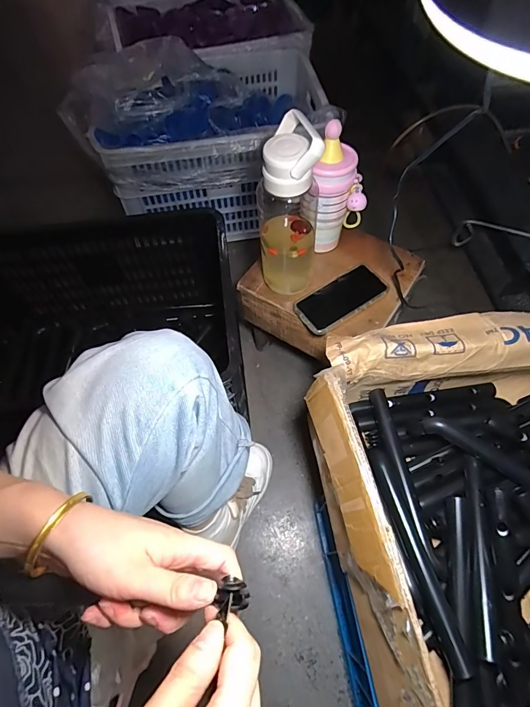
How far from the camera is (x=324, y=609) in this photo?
67.6 cm

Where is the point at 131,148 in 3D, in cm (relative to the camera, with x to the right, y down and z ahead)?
(-27.8, -42.6, 80.3)

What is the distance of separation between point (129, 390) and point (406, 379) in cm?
35.5

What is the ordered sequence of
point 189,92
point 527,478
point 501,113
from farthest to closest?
point 501,113 → point 189,92 → point 527,478

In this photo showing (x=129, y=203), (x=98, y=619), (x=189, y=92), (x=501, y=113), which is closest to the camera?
(x=98, y=619)

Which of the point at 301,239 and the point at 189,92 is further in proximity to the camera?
the point at 189,92

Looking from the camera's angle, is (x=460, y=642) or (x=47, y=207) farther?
(x=47, y=207)

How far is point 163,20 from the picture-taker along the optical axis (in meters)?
1.038

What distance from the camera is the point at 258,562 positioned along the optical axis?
2.330ft

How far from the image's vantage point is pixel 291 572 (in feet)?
2.296

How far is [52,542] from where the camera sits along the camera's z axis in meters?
0.263

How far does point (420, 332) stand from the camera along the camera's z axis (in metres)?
0.525

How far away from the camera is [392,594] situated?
37.4cm

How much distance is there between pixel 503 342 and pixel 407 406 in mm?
157

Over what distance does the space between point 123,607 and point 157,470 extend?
15.3 cm

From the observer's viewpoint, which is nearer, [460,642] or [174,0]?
[460,642]

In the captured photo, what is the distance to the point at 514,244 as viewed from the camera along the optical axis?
785mm

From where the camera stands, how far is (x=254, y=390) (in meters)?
0.885

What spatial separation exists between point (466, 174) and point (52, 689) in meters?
1.184

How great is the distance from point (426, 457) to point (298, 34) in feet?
3.537

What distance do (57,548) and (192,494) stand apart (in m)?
0.252

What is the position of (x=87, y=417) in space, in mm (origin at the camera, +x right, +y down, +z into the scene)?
(-173, 63, 376)

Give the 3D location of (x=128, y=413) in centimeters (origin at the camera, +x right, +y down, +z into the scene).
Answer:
(-13.5, 5.9, 38.0)
